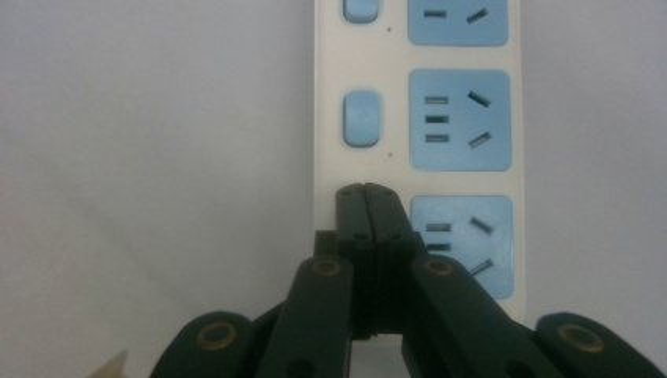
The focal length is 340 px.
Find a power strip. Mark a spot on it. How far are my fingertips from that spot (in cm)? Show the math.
Where the fingertips would meet: at (360, 208), depth ≈ 11.2 cm
Power strip: at (420, 123), depth ≈ 11.4 cm
Forward = object depth − fingertip depth = 11.4 − 11.2 = 0.2 cm
Right of the fingertips ≈ 2.1 cm
Down from the fingertips ≈ -2.8 cm
Distance = √(forward² + right² + down²) = √(0.2² + 2.1² + (-2.8)²) = 3.5 cm
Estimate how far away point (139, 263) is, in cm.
13.9
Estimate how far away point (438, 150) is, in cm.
11.4
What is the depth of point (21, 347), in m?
0.14
